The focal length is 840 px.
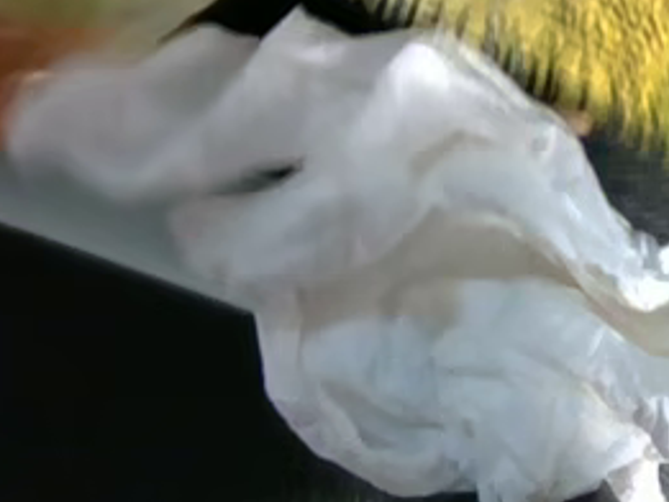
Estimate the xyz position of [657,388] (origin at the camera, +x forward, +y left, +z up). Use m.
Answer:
(0.090, -0.036, -0.016)

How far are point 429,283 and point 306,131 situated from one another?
0.022 metres

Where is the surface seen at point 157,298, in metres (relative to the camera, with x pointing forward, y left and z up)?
(0.127, 0.024, -0.006)

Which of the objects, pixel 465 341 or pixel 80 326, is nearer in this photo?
pixel 465 341

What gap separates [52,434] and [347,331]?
0.050 meters

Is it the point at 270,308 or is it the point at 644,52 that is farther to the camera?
the point at 270,308

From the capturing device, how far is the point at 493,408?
0.092 meters

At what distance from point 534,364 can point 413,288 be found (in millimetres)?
16

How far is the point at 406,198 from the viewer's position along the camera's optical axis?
95 millimetres

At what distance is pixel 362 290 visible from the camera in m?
0.100

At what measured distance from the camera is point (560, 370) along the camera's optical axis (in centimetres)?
9.0

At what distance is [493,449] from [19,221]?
0.073m

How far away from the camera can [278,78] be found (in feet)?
0.305

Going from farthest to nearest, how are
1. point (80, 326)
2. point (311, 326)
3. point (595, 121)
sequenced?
point (80, 326), point (311, 326), point (595, 121)

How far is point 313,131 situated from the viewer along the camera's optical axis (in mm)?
94

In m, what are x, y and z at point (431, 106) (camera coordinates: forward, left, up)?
(0.089, -0.010, 0.016)

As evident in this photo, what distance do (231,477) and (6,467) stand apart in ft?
0.097

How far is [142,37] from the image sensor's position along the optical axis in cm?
9.7

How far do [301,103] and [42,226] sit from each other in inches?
1.94

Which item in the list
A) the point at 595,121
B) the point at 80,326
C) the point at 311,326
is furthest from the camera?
the point at 80,326

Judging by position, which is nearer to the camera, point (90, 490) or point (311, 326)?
point (311, 326)

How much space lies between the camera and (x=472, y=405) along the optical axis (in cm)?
9.3

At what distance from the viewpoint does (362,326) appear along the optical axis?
10.0 centimetres
